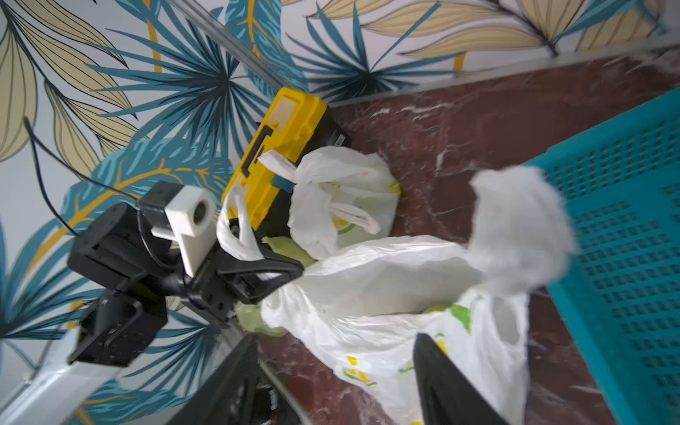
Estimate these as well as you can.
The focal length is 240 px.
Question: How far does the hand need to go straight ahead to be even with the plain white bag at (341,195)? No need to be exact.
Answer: About 34 cm

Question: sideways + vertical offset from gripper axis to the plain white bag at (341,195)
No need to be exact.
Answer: 1 cm right, 9 cm down

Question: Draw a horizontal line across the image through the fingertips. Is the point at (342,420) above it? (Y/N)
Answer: N

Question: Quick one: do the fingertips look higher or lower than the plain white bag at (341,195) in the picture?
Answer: Lower

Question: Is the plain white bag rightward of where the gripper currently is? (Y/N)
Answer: Y

